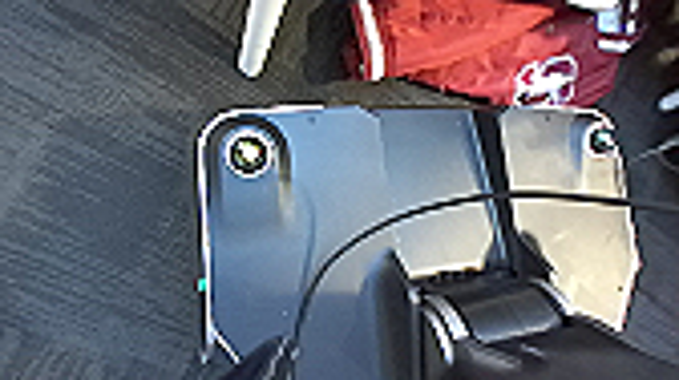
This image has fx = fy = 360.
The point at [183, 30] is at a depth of 69.2 cm.
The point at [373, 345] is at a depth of 43.5 cm.
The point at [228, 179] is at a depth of 39.3 cm.
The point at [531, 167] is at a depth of 52.3 cm.
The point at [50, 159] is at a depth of 63.8 cm.
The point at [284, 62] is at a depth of 74.9 cm.
